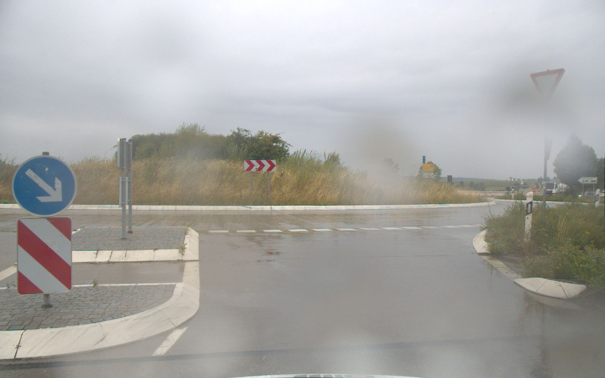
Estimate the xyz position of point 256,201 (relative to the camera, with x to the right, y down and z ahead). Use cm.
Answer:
(-226, 65, 2247)

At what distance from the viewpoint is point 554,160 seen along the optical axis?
5644cm

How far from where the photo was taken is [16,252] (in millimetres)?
5214

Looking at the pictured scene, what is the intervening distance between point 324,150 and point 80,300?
39.9m

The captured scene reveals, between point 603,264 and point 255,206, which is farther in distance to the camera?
point 255,206

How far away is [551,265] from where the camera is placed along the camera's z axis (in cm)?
759

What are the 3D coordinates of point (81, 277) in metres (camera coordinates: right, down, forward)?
(-2.36, 0.91, 5.32)

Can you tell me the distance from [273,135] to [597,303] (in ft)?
116

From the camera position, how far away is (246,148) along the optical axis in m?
37.8

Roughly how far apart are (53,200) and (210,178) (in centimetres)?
2066

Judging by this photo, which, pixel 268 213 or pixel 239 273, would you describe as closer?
pixel 239 273

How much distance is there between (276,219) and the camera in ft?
79.8

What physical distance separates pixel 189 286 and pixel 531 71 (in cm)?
881

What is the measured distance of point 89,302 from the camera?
17.4ft

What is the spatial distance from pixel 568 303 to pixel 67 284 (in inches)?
244

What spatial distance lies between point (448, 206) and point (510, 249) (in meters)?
16.3

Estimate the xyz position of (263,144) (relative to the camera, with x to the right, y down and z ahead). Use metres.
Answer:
(-3.46, -3.12, 39.82)

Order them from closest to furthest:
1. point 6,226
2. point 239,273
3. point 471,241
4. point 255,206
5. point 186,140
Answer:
point 6,226 < point 239,273 < point 471,241 < point 255,206 < point 186,140

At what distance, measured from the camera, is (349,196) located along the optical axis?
25.2 meters

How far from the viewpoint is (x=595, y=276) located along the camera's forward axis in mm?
7030

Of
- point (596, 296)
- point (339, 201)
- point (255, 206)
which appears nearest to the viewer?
point (596, 296)

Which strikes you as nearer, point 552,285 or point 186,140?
point 552,285

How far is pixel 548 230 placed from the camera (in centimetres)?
1103
